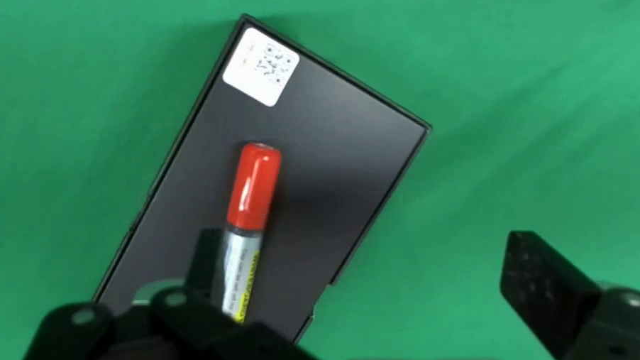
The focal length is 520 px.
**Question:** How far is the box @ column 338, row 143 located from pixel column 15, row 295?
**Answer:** 0.227 metres

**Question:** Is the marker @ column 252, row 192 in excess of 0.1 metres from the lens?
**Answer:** Yes

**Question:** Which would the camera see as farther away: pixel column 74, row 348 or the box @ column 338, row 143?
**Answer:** The box @ column 338, row 143

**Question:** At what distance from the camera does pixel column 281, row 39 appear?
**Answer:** 0.228 metres

